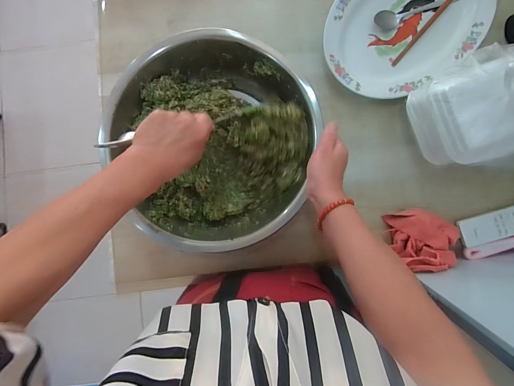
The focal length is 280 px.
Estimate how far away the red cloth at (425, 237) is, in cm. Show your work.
Edge pixels: (390, 239), (459, 239)
Real size ≈ 12.1 cm
Size in pixels = 459 − 390 = 69 px
Depth = focal length × real size ÷ size in pixels = 280 × 12.1 ÷ 69 = 49.1 cm
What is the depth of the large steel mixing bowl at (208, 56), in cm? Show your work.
Edge pixels: (97, 137), (319, 137)
Real size ≈ 38.5 cm
Size in pixels = 319 − 97 = 222 px
Depth = focal length × real size ÷ size in pixels = 280 × 38.5 ÷ 222 = 48.6 cm
